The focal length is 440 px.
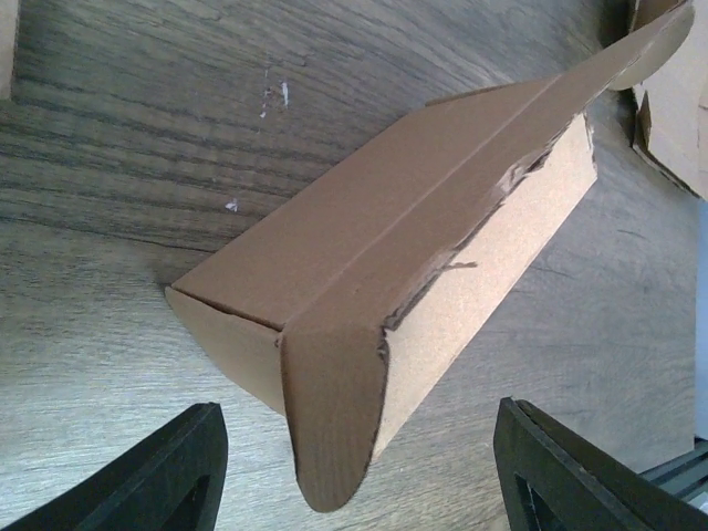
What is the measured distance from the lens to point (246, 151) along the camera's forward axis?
7.86 inches

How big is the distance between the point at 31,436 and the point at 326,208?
0.13 m

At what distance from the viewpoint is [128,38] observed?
0.561ft

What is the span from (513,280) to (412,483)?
0.16 m

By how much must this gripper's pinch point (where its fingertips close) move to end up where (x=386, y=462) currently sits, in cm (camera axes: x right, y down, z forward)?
(1.5, 7.6, 15.2)

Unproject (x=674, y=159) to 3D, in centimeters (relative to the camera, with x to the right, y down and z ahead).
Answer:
(36.2, -12.6, 49.1)

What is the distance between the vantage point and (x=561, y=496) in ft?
0.23

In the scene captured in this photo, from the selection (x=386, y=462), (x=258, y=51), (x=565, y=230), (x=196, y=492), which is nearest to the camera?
(x=196, y=492)

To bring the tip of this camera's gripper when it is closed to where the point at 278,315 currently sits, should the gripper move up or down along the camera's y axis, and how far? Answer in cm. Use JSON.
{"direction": "up", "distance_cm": 2.3}

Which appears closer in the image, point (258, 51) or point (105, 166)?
point (105, 166)

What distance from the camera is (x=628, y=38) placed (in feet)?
0.49

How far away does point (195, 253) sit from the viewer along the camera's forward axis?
0.18 metres

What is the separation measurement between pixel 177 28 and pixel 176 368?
144mm

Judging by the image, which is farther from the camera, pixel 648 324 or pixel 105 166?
pixel 648 324

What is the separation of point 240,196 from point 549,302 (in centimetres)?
26.7

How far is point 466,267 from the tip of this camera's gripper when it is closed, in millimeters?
73

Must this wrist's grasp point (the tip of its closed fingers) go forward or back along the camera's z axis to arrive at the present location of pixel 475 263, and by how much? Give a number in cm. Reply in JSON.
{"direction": "forward", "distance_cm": 5.6}

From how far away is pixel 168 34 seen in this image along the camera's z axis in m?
0.18

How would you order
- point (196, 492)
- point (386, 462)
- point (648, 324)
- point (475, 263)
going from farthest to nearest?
point (648, 324) → point (386, 462) → point (475, 263) → point (196, 492)

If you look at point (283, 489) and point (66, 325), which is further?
point (283, 489)

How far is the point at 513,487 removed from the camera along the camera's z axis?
88mm

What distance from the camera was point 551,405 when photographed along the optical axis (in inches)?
13.90

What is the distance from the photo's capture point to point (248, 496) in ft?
0.65

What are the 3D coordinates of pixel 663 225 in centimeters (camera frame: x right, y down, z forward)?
(35.9, -5.2, 50.5)

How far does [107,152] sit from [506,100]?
16.2cm

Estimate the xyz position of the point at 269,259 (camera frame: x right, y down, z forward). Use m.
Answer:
(-0.031, -0.003, 0.151)

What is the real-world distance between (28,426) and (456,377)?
224 millimetres
